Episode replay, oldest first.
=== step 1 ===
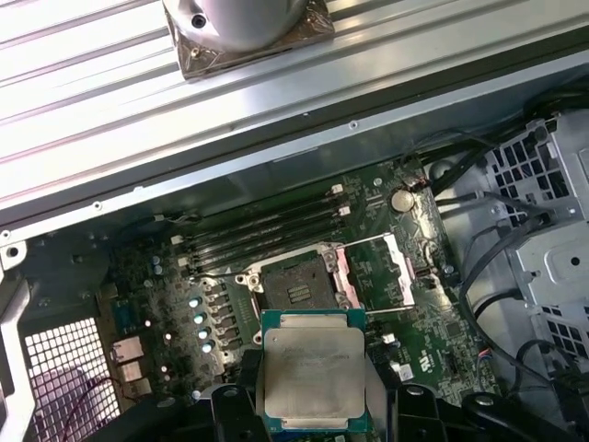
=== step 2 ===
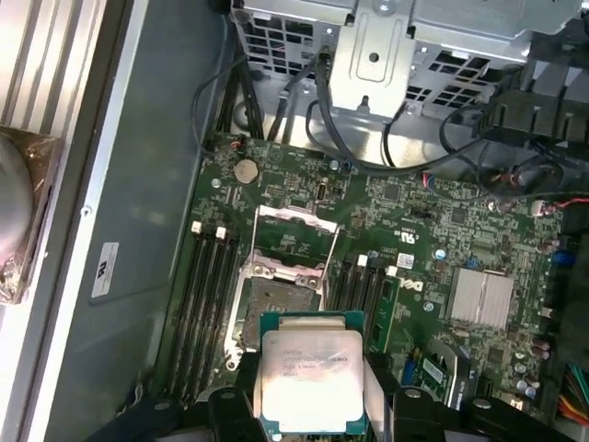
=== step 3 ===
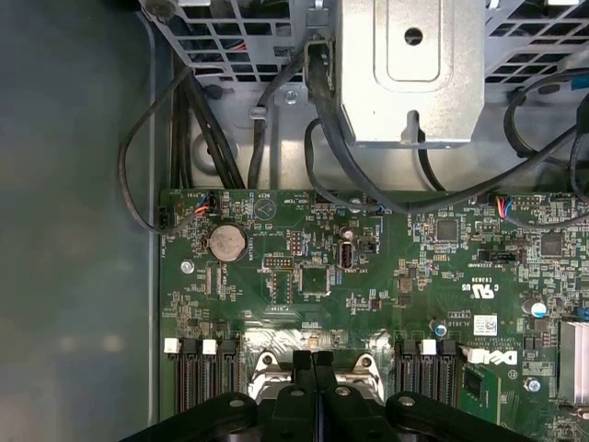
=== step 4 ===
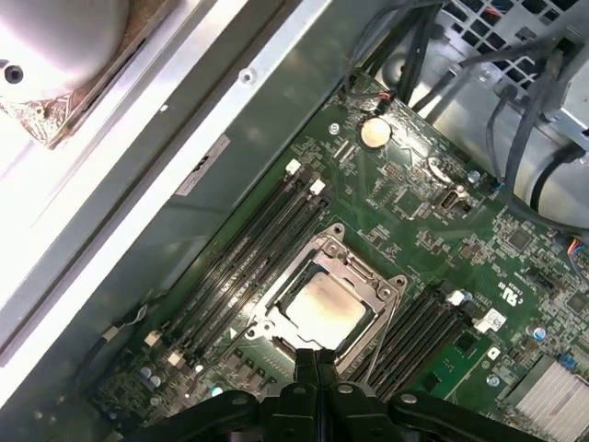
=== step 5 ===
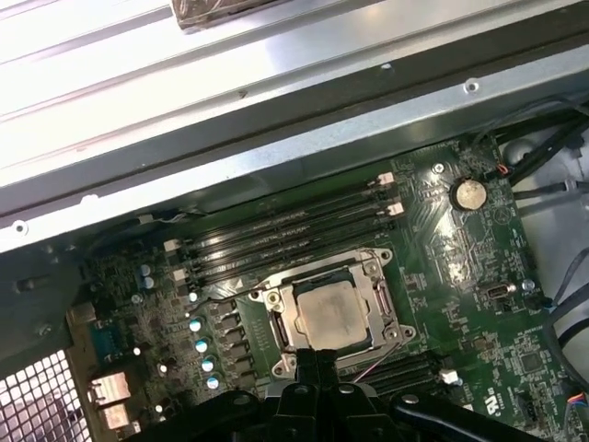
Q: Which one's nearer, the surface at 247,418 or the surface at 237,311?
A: Pretty sure it's the surface at 247,418.
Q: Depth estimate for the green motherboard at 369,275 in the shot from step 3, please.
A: I'd estimate 20.5 cm.
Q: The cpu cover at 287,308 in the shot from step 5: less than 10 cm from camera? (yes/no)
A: No
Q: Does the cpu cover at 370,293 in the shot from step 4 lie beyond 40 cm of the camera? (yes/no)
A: No
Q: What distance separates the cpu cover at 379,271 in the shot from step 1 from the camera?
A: About 32.8 cm from the camera.
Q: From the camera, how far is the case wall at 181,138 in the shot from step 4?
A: Approximately 10.5 cm.
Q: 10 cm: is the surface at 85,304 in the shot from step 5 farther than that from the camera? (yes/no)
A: Yes
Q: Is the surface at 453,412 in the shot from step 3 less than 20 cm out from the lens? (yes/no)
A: Yes
